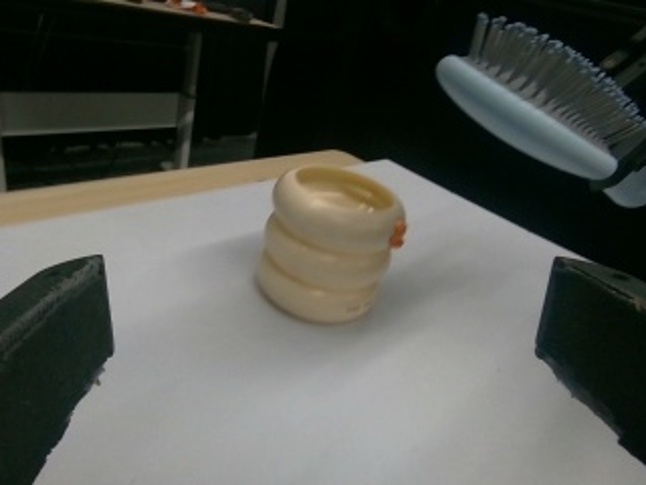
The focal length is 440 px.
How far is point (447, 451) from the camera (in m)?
0.273
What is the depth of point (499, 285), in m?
0.466
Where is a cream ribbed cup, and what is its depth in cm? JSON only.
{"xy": [328, 245], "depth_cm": 30.6}
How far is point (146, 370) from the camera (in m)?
0.273
